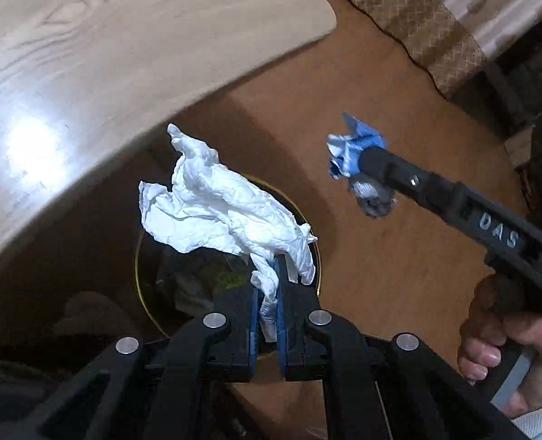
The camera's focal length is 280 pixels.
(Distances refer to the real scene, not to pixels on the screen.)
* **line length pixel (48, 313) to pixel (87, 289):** 0.122 m
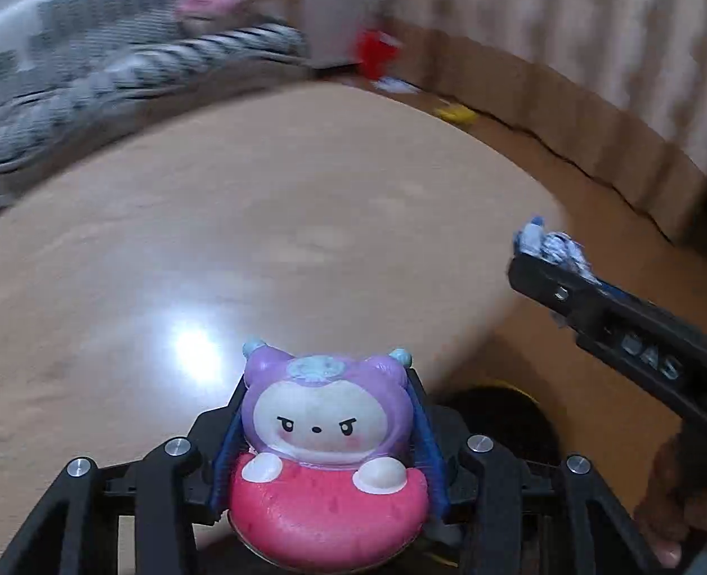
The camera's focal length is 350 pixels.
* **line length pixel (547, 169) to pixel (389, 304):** 1.549 m
